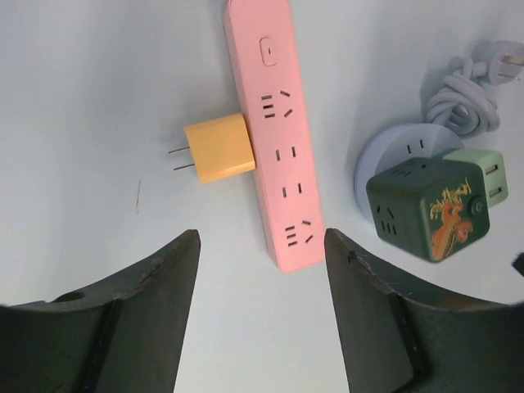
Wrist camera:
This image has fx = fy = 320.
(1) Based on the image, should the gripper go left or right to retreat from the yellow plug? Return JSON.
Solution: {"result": "right"}
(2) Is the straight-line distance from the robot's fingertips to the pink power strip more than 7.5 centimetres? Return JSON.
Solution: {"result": true}
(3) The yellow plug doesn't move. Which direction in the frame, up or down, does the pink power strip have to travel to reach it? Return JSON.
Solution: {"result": "down"}
